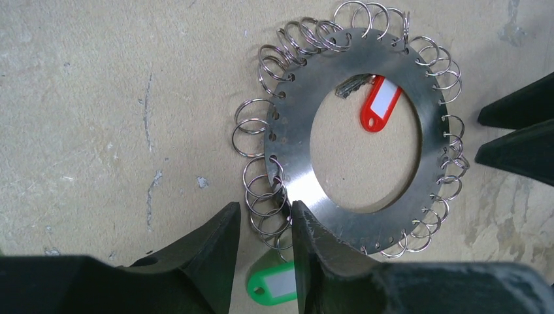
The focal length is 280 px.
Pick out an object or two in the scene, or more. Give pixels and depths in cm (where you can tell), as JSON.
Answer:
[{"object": "green-tagged key", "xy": [274, 285], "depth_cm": 15.4}, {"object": "bench", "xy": [98, 98], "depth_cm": 12.5}, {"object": "keyring", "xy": [297, 124]}, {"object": "red-tagged key", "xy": [380, 101], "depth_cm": 17.7}]

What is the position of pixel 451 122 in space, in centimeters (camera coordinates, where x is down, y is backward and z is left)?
(-2.8, -20.8, -12.7)

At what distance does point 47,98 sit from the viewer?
0.118 metres

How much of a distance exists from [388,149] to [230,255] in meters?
0.126

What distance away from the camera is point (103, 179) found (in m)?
0.127

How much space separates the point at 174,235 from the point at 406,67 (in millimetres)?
171

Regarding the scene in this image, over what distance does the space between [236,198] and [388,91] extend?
11.6 cm

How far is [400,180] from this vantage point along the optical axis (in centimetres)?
19.2

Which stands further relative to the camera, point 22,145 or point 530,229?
point 530,229

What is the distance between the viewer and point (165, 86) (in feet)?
0.441

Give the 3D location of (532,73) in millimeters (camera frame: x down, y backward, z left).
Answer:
(-74, -240, -217)

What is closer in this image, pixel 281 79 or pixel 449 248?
pixel 281 79

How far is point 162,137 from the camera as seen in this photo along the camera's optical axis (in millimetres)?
136

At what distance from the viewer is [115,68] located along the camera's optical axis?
126 millimetres

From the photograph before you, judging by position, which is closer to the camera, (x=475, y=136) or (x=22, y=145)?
(x=22, y=145)

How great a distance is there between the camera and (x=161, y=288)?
4.8cm

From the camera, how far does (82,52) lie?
12.1cm
